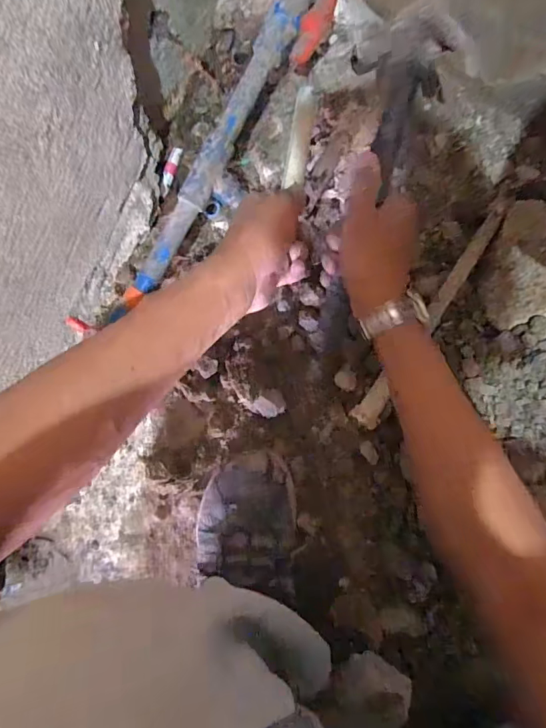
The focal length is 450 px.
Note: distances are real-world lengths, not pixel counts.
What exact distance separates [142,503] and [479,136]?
56.5 centimetres

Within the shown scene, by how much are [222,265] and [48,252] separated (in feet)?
0.63

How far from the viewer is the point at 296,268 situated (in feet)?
1.30

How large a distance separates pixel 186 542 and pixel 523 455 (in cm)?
38.2

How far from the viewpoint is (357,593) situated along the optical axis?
1.617 feet

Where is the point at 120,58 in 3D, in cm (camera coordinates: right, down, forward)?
(-12.6, -25.2, 36.8)

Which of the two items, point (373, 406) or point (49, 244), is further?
point (373, 406)

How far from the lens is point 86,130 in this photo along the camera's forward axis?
0.38 meters

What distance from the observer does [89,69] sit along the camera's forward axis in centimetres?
34.8

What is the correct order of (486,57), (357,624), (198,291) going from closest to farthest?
(198,291) → (486,57) → (357,624)

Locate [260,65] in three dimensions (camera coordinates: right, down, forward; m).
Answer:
(-0.012, -0.274, 0.409)

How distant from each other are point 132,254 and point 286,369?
0.23m

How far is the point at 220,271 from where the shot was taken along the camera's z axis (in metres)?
0.33

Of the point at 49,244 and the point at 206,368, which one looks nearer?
the point at 49,244

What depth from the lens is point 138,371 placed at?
300 mm

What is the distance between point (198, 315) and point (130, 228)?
0.23 metres

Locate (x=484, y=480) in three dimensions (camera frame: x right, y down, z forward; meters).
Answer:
(0.158, 0.087, 0.332)

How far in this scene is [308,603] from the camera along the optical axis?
490 mm

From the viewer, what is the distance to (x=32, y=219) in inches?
14.81

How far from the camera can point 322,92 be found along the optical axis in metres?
0.49

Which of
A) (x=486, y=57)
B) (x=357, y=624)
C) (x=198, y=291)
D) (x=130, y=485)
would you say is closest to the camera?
(x=198, y=291)

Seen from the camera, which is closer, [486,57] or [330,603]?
[486,57]

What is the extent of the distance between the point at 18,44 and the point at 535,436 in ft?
1.73
